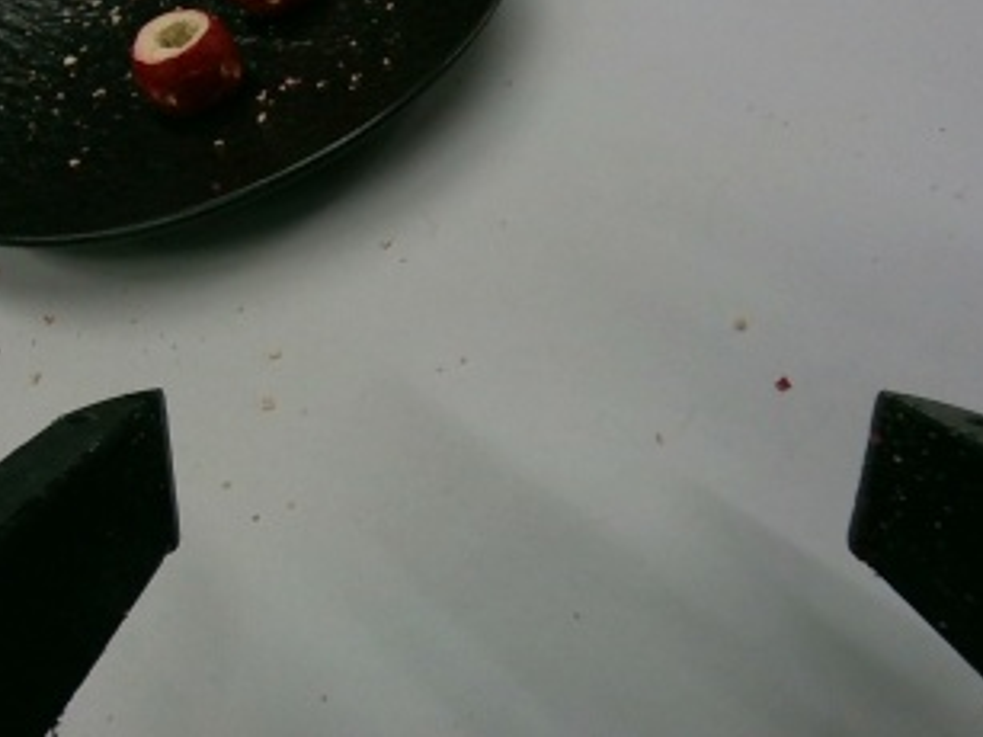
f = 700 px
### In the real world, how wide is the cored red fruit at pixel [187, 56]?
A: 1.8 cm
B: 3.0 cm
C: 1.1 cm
B: 3.0 cm

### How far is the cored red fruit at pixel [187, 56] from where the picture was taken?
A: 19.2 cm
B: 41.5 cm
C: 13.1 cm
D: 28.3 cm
A: 19.2 cm

